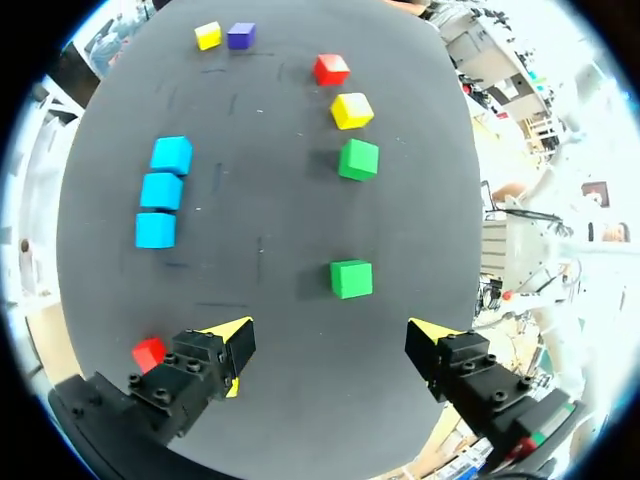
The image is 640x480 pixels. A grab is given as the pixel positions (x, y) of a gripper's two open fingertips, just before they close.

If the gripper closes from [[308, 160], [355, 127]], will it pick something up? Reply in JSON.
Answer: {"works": false, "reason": "slips"}

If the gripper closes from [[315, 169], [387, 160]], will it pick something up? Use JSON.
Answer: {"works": true}

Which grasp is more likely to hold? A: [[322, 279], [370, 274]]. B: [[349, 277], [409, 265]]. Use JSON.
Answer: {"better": "A", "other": "finger_hits_object"}

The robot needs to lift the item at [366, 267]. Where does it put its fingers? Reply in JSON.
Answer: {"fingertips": [[307, 269], [381, 280]]}

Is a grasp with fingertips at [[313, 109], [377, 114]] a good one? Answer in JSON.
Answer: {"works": true}

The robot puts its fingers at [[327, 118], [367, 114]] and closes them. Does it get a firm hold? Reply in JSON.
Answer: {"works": true}

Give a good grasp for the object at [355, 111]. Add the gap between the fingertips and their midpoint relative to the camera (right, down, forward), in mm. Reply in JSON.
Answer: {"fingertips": [[337, 93], [355, 142]], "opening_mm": 70, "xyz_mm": [19, -143, 202]}

